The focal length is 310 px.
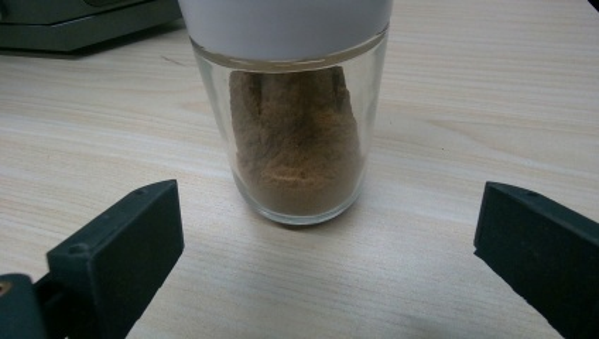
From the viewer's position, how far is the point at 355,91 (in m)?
0.086

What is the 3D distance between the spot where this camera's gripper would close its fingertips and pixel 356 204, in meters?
0.030

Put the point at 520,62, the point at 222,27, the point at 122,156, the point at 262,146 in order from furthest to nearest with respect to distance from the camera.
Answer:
the point at 520,62
the point at 122,156
the point at 262,146
the point at 222,27

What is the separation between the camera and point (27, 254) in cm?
12.5

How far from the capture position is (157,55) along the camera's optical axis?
245 millimetres

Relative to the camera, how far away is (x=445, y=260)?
0.379ft

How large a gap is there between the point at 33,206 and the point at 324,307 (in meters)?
0.141

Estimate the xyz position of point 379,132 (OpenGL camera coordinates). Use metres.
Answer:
(0.044, 0.020, -0.168)

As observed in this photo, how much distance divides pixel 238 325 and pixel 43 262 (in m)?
0.084

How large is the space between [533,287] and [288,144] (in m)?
0.070

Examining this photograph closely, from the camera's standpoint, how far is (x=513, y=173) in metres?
0.144

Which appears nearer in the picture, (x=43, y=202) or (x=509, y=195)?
(x=509, y=195)

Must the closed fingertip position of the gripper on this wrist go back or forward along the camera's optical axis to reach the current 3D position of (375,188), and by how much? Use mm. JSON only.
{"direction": "forward", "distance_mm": 29}

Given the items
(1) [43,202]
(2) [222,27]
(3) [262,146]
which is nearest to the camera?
(2) [222,27]

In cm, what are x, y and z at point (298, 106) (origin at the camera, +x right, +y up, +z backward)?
(0.0, 1.7, -8.3)

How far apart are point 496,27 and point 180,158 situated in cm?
26.9

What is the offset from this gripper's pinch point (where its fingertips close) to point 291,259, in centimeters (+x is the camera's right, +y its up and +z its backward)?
(-1.2, -2.8, -0.7)

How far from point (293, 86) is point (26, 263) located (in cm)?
13.0

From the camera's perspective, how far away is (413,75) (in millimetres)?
207

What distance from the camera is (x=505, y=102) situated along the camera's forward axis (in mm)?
182

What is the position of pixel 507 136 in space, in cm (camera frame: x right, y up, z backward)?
(11.0, 1.7, -16.1)

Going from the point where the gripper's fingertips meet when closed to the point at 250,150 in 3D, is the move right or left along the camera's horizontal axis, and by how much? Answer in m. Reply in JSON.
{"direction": "left", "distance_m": 0.024}

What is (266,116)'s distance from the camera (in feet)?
0.283

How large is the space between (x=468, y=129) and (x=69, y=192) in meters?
0.207

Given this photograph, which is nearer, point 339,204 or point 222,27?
point 222,27

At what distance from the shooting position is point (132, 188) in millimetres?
146

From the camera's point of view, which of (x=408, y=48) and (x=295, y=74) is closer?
(x=295, y=74)
